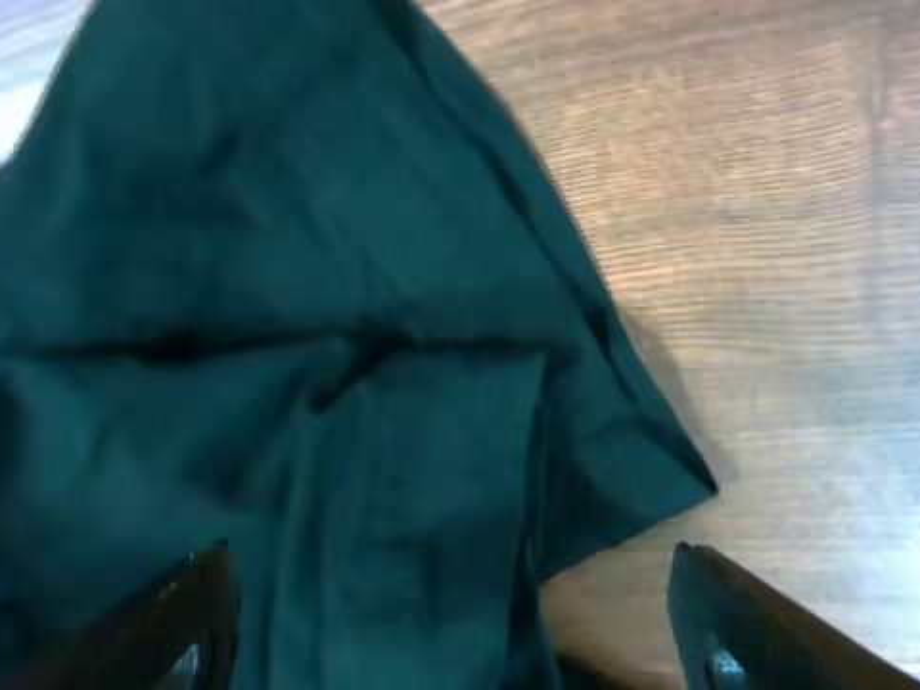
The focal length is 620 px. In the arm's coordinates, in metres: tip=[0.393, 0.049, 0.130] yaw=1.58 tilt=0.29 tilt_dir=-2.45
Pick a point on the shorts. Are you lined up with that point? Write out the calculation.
Shorts: pixel (301, 384)
Where the gripper would land: (535, 375)
Offset right in the image ≈ -0.084 m
Offset up in the image ≈ -0.007 m
Image right, in the arm's axes = (cos(yaw), sin(yaw)) = (cos(1.58), sin(1.58)) = (-0.009, 1.000)
Image up, in the arm's axes = (-sin(yaw), cos(yaw)) = (-1.000, -0.009)
Move = offset right × image right + offset up × image up = -0.084 × (-0.009, 1.000) + (-0.007) × (-1.000, -0.009) = (0.008, -0.084) m
Target = tip + move = (0.393, 0.049) + (0.008, -0.084) = (0.401, -0.035) m
Length of the move = √(0.008² + (-0.084)²) = 0.084 m
Lined up (within 0.02 m)? 0.084 ≥ 0.02, so no
